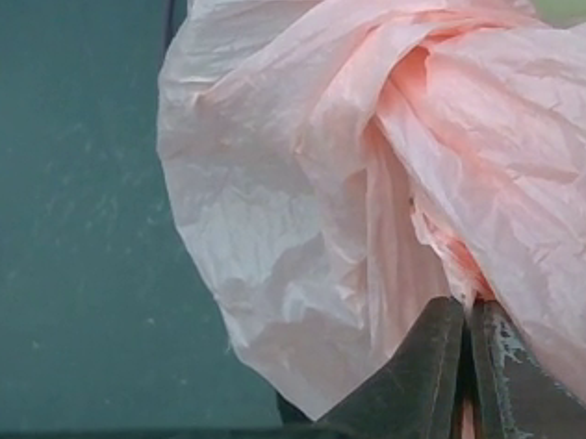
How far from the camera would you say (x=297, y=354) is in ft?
0.515

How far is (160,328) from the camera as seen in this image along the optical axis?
1.689 feet

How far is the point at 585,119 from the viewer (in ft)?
0.425

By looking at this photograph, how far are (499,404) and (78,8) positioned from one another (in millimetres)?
628

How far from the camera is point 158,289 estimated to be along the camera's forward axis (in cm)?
52.3

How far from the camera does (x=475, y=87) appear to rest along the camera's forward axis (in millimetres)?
138

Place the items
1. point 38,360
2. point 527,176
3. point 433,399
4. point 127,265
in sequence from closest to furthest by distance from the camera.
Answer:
point 433,399
point 527,176
point 127,265
point 38,360

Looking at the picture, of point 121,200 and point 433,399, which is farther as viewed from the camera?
point 121,200

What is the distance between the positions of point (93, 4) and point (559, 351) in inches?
23.19

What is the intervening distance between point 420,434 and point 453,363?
26 mm

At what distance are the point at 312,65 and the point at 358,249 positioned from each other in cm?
3.5

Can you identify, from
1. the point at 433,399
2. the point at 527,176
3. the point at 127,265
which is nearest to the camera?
the point at 433,399

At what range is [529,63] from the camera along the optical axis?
0.136m

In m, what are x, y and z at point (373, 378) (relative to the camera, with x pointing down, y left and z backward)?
(0.020, -0.010, -0.102)

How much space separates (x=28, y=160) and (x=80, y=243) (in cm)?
11.2

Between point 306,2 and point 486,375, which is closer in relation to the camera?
point 486,375

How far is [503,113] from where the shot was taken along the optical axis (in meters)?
0.134

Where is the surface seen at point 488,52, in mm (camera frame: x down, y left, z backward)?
(-30, -34, -138)

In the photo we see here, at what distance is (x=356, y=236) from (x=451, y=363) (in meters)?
0.043

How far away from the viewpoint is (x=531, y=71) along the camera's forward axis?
13.6cm

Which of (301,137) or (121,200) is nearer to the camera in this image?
(301,137)

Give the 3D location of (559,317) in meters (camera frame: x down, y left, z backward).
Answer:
(0.015, -0.041, -0.121)

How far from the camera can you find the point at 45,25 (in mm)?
694
